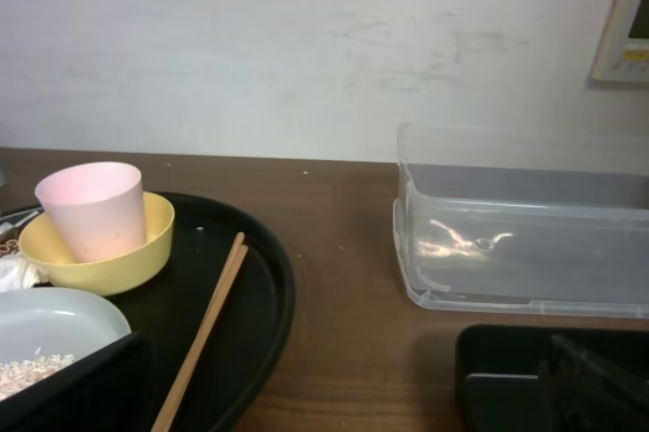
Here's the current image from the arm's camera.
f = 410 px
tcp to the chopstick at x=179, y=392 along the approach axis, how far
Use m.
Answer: approx. 0.106 m
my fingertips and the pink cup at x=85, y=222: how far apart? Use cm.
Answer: approx. 30.1 cm
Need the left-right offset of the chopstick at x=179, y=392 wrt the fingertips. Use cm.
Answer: left by 10.4 cm
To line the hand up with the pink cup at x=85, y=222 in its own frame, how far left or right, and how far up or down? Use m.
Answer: left by 0.206 m, then down by 0.071 m
